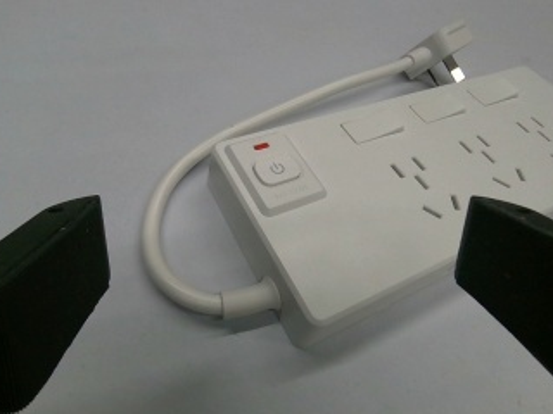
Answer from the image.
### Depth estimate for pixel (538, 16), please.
35.1 centimeters

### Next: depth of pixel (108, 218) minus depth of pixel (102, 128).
-2.8 centimeters

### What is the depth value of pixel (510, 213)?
8.2 centimeters

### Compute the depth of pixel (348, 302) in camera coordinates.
12.8 centimeters

